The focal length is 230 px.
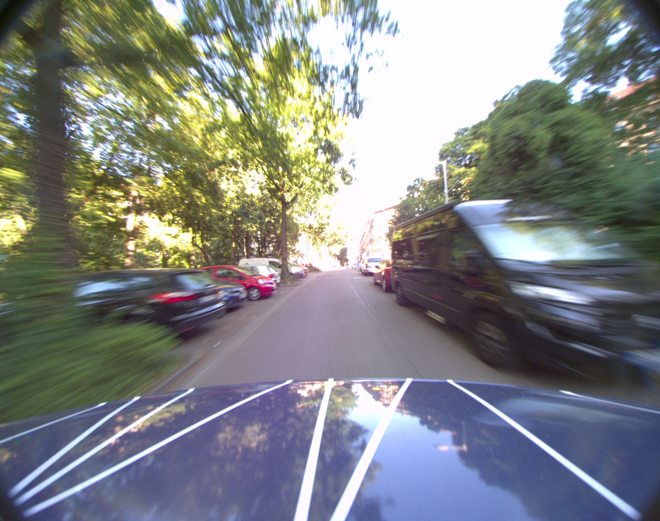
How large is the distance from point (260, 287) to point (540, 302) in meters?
8.47

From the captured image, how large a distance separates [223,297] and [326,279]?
37.3 feet

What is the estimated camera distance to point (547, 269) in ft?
10.2

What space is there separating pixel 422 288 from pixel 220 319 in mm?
4599

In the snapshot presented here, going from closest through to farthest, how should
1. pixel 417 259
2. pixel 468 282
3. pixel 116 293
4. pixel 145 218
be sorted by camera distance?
pixel 468 282 → pixel 116 293 → pixel 417 259 → pixel 145 218

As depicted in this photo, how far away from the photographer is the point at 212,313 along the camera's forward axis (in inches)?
196

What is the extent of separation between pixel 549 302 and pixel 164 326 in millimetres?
5469

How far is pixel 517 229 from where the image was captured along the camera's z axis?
3482 millimetres

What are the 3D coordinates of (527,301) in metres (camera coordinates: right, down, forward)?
(2.26, 0.44, 2.67)

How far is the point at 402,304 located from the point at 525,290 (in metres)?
4.22

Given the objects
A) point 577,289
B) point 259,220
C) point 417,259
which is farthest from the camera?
point 259,220

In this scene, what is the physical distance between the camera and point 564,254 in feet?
11.3

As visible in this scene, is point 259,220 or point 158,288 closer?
point 158,288

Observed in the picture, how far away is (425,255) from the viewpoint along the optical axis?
5.43m

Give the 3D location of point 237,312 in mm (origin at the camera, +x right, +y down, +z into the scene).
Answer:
(-3205, 1675, 7917)

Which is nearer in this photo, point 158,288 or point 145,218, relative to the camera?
point 158,288

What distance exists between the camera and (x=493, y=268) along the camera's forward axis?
3067 mm

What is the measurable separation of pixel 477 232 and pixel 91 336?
4.87m

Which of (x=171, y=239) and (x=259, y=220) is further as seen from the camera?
(x=171, y=239)

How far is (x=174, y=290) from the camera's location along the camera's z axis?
4243 mm

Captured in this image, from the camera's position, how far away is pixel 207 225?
18.8 meters

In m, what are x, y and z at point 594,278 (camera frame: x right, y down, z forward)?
(3.16, 0.19, 2.78)

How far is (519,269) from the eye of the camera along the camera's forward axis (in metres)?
3.32
